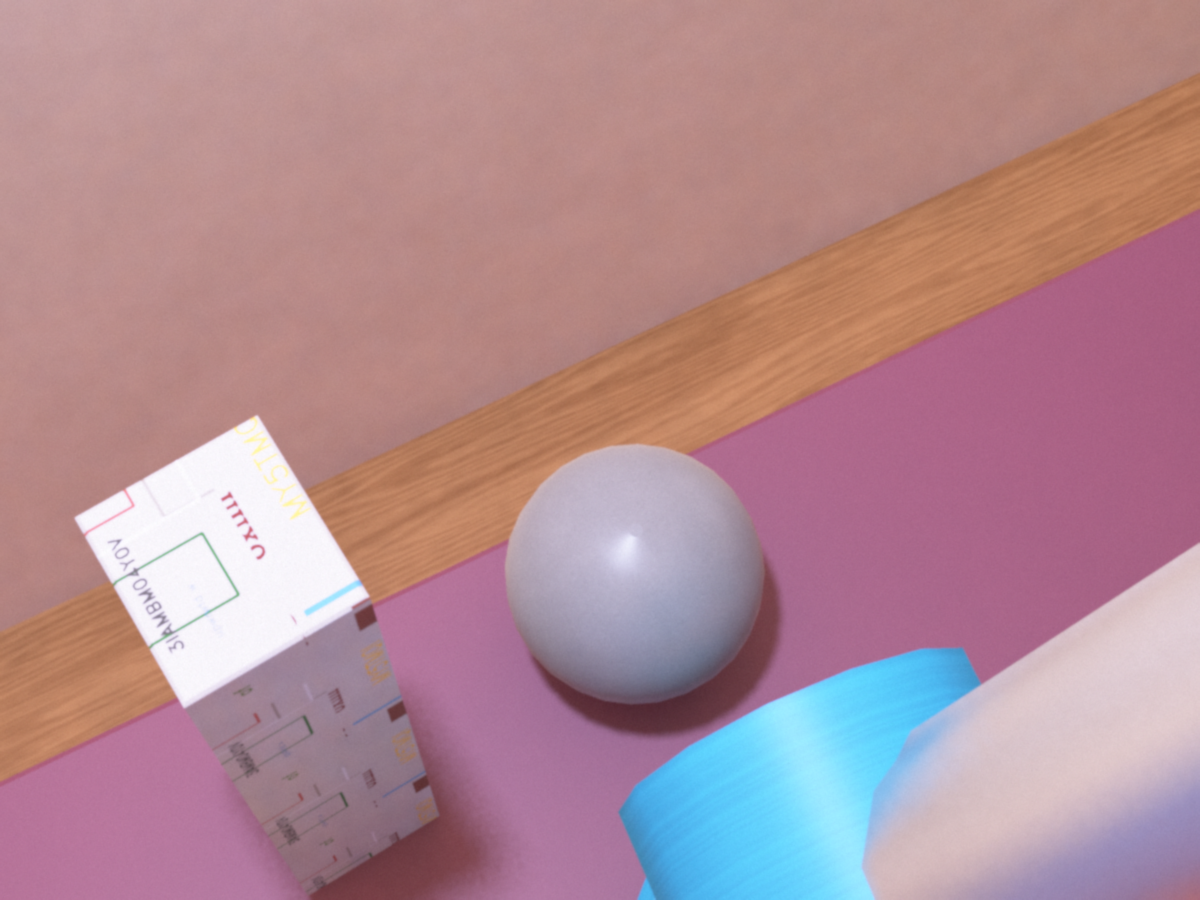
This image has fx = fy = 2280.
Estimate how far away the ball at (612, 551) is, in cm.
57.2
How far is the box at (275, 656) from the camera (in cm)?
41.7
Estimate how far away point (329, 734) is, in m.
0.482
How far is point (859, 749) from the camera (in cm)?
46.0
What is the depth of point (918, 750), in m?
0.453
